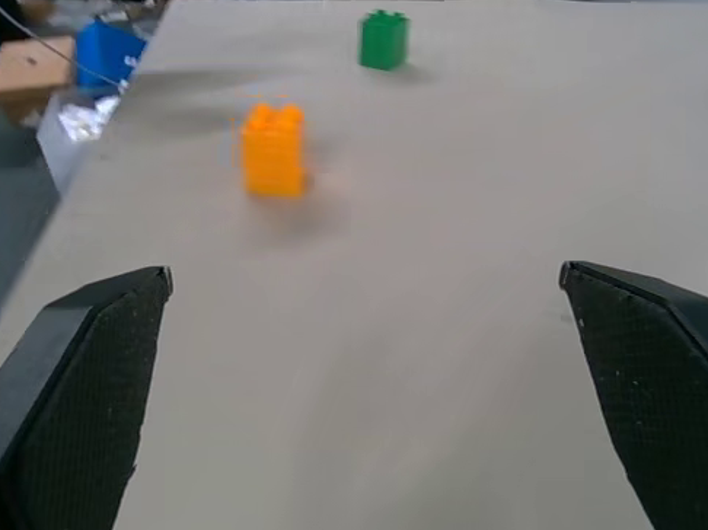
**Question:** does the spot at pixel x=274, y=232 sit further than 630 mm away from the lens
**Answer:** no

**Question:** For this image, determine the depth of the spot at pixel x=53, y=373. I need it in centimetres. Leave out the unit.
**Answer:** 6.3

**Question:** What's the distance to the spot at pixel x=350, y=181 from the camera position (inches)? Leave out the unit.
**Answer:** 13.3

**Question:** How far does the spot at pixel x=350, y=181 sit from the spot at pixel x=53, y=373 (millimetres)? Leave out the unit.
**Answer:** 283

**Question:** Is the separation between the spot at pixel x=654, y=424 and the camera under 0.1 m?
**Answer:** yes

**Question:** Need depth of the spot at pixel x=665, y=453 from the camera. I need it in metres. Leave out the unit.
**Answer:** 0.075

